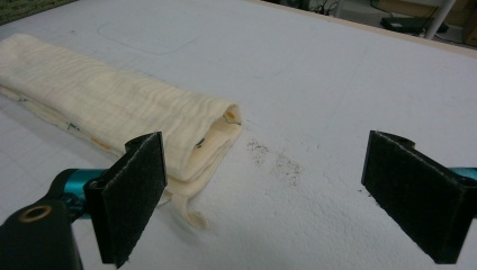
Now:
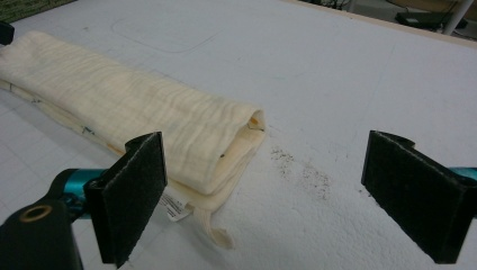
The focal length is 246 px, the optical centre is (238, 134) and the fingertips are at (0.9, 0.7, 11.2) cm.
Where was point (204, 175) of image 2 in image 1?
[180, 163]
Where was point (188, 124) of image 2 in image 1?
[167, 118]
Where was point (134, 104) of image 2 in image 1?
[117, 100]
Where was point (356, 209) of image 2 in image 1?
[323, 194]
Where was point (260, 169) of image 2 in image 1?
[236, 159]
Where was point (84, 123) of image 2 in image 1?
[70, 119]
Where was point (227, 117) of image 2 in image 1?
[204, 111]
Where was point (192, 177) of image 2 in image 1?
[170, 164]
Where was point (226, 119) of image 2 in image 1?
[203, 113]
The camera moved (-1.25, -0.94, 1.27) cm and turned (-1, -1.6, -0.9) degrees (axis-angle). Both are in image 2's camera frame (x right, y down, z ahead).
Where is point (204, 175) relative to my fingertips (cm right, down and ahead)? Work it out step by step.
In image 1: (180, 163)
Lens distortion: small
Without the rotation = (180, 163) rotated by (1, 1.6, 0.9) degrees = (187, 158)
Disparity in x = 187 − 204 = -17 px
Pixels from centre = 187 − 238 = -51 px
Depth = (focal length × move right − pixels from centre × move ahead) / disparity = (246 × (-1.25) − (-51) × 1.27) / (-17) = (-307.5 − (-64.77)) / (-17) = -242.73 / (-17) = 14.3 cm
Right of the camera = (x − centre x) × depth / focal length = (204 − 238) × 14.3 / 246 = -2.0 cm
Down from the camera = (y − centre y) × depth / focal length = (175 − 134) × 14.3 / 246 = 2.4 cm
From the fingertips = (right, down, depth) − fingertips = (-2.0, 2.4, 14.3) − (0.9, 0.7, 11.2) = (-2.9, 1.7, 3.1) cm
Is that point where the fingertips would close? no
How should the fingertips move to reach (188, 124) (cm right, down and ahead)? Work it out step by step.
In image 1: (167, 118)
Lens distortion: small
Without the rotation = (167, 118) rotated by (1, 1.6, 0.9) degrees = (175, 113)
Disparity in x = 175 − 188 = -13 px
Pixels from centre = 175 − 238 = -63 px
Depth = (focal length × move right − pixels from centre × move ahead) / disparity = (246 × (-1.25) − (-63) × 1.27) / (-13) = (-307.5 − (-80.01)) / (-13) = -227.49 / (-13) = 17.5 cm
Right of the camera = (x − centre x) × depth / focal length = (188 − 238) × 17.5 / 246 = -3.6 cm
Down from the camera = (y − centre y) × depth / focal length = (124 − 134) × 17.5 / 246 = -0.7 cm
From the fingertips = (right, down, depth) − fingertips = (-3.6, -0.7, 17.5) − (0.9, 0.7, 11.2) = (-4.5, -1.4, 6.3) cm
Is that point where the fingertips would close? no
